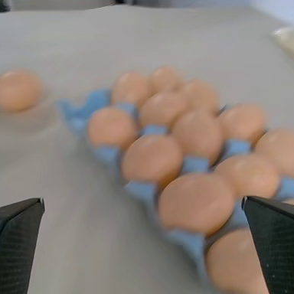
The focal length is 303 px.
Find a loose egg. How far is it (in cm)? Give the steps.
Position in the image: (17, 89)
Opposite edges: (17, 70), (17, 112)
Apparent size = 112 - 70 = 42 px
True size ≈ 4.3 cm
Depth = focal length × true size / apparent size = 303 × 4.3 / 42 = 31.0 cm
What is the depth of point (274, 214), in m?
0.083
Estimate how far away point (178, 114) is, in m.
0.252
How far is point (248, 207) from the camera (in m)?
0.101
